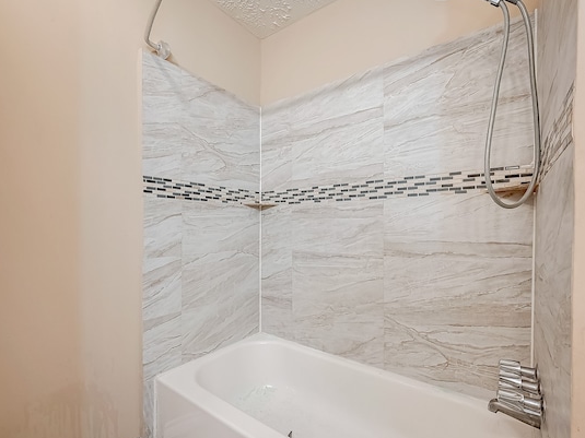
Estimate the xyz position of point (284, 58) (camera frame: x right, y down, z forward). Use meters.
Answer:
(-0.04, -0.98, 1.79)

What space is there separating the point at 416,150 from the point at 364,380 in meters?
1.12

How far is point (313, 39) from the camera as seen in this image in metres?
1.67

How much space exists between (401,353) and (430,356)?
0.12 metres

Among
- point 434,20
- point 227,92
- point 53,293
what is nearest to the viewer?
point 53,293

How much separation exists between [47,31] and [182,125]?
0.55m

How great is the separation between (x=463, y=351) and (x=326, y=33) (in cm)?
172

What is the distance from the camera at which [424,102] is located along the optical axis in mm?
1302

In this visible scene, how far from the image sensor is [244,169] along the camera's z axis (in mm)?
1768

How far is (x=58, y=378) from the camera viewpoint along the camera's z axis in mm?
1048

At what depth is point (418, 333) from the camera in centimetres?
131

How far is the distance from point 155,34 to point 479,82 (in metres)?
1.43

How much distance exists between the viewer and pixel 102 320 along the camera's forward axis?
3.84 ft

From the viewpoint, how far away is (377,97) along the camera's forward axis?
1435 mm

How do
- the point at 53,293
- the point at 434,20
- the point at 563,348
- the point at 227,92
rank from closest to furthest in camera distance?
the point at 563,348 → the point at 53,293 → the point at 434,20 → the point at 227,92

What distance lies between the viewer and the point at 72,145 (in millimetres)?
1082

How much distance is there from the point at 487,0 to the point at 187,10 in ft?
4.31

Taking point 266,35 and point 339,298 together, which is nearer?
point 339,298

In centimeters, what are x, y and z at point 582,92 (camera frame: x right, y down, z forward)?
(46, -20, 46)

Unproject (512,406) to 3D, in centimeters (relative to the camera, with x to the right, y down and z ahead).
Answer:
(62, 53, 81)

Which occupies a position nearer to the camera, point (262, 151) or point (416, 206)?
point (416, 206)

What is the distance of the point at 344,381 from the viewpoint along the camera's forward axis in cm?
145

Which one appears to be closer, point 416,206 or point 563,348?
point 563,348
